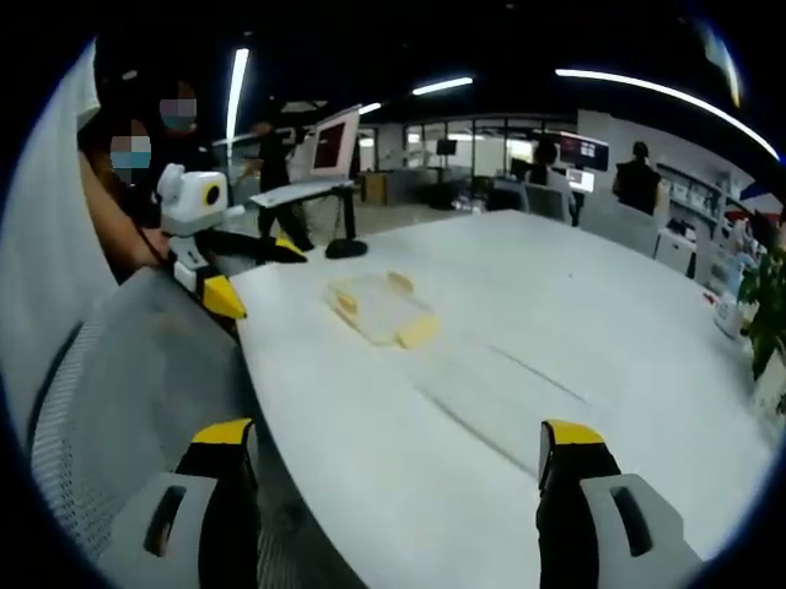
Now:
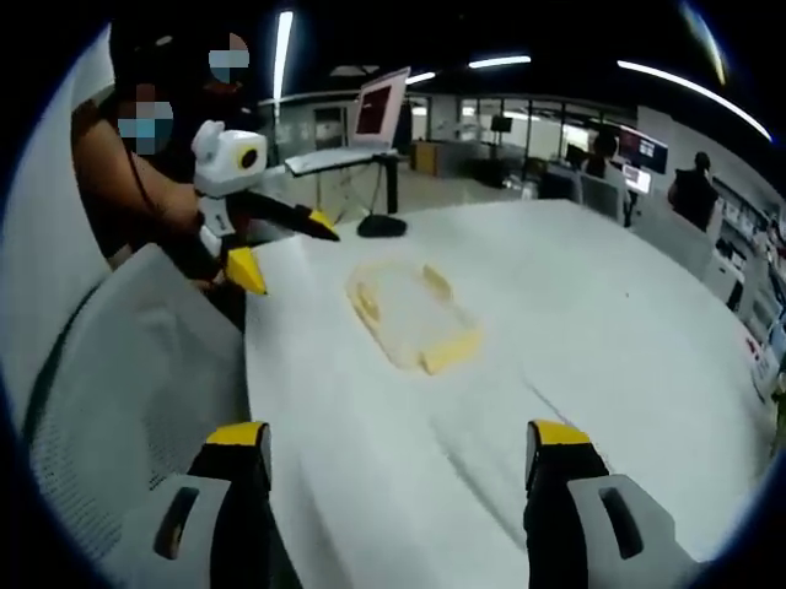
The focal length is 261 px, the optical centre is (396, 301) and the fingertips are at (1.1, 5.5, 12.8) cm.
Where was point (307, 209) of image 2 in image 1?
[272, 238]
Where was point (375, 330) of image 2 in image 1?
[353, 322]
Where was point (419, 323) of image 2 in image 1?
[391, 314]
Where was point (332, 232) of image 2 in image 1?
[302, 256]
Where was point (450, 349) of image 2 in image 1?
[420, 329]
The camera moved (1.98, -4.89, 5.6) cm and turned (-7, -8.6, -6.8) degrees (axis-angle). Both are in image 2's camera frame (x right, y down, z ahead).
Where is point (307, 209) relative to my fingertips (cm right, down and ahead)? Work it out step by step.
In image 1: (272, 238)
Lens distortion: too large to triangulate
Depth ≈ 27.9 cm
Right of the camera ≈ -10.4 cm
Down from the camera ≈ -10.8 cm
Offset = (right, down, depth) - fingertips = (-10.4, -10.8, 27.9) - (1.1, 5.5, 12.8) = (-11.5, -16.3, 15.1) cm
Between the fingers? no
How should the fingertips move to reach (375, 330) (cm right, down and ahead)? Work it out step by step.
In image 1: (353, 322)
Lens distortion: small
Without the rotation = (353, 322) rotated by (7, 8.6, 6.8) degrees = (392, 287)
Shift in y = 287 - 330 = -43 px
Pixels from centre = 287 - 301 = -14 px
Depth = (focal length * move down - pixels from centre * move ahead) / shift = (261 * (-4.89) - (-14) * 5.6) / (-43) = (-1276.29 - (-78.4)) / (-43) = -1197.89 / (-43) = 27.9 cm
Right of the camera = (x - centre x) * depth / focal length = (375 - 396) * 27.9 / 261 = -2.2 cm
Down from the camera = (y - centre y) * depth / focal length = (330 - 301) * 27.9 / 261 = 3.1 cm
Offset = (right, down, depth) - fingertips = (-2.2, 3.1, 27.9) - (1.1, 5.5, 12.8) = (-3.3, -2.4, 15.1) cm
Between the fingers? no
